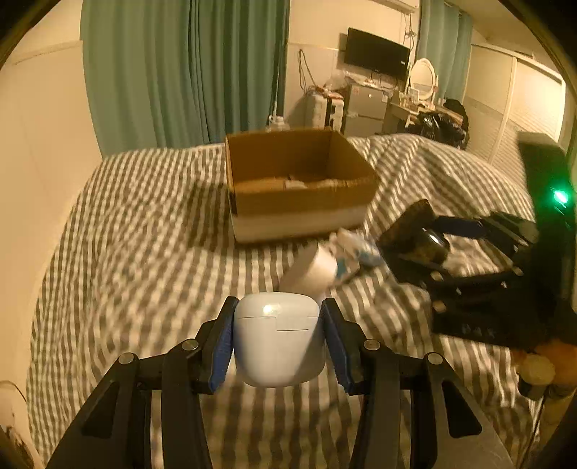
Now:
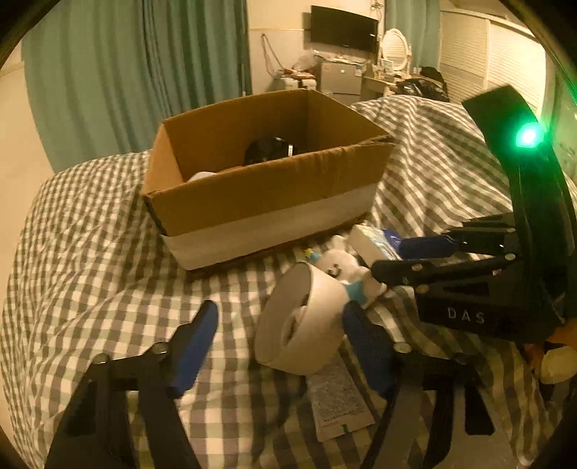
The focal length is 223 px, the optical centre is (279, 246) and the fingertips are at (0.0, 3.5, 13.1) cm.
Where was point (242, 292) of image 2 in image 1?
[272, 261]
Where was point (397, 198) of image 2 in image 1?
[383, 215]
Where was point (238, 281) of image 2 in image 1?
[270, 254]
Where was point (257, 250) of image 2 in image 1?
[286, 236]
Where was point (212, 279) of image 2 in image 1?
[253, 251]
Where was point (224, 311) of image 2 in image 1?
[260, 271]
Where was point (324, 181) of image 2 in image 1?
[333, 200]
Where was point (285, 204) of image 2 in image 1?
[308, 210]
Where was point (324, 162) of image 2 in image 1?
[334, 189]
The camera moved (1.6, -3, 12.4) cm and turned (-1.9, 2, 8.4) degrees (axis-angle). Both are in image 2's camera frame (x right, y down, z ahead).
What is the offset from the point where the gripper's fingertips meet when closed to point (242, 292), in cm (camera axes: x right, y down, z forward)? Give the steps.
In image 1: (272, 261)
Lens distortion: small
With the camera's turn undone = (272, 261) rotated by (1.9, -2, -8.4) degrees = (266, 255)
Shift in y = 255 - 292 = -37 px
Pixels from centre = 255 - 246 = 9 px
Depth = (focal length * move down - pixels from centre * move ahead) / shift = (223 * (-3) - 9 * 12.4) / (-37) = (-669 - 111.6) / (-37) = -780.6 / (-37) = 21.1 cm
Right of the camera = (x - centre x) * depth / focal length = (242 - 279) * 21.1 / 223 = -3.5 cm
Down from the camera = (y - centre y) * depth / focal length = (292 - 246) * 21.1 / 223 = 4.4 cm
From the fingertips = (right, down, depth) - fingertips = (-3.5, 4.4, 21.1) - (0.0, 3.5, 13.1) = (-3.5, 0.9, 8.0) cm
Between the fingers? no
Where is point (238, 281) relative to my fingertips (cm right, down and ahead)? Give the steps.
In image 1: (270, 254)
Lens distortion: small
With the camera's turn undone = (270, 254) rotated by (1.9, -2, -8.4) degrees = (263, 248)
Shift in y = 248 - 281 = -33 px
Pixels from centre = 248 - 246 = 2 px
Depth = (focal length * move down - pixels from centre * move ahead) / shift = (223 * (-3) - 2 * 12.4) / (-33) = (-669 - 24.8) / (-33) = -693.8 / (-33) = 21.0 cm
Right of the camera = (x - centre x) * depth / focal length = (238 - 279) * 21.0 / 223 = -3.9 cm
Down from the camera = (y - centre y) * depth / focal length = (281 - 246) * 21.0 / 223 = 3.3 cm
From the fingertips = (right, down, depth) - fingertips = (-3.9, 3.3, 21.0) - (0.0, 3.5, 13.1) = (-3.9, -0.2, 7.9) cm
Between the fingers? no
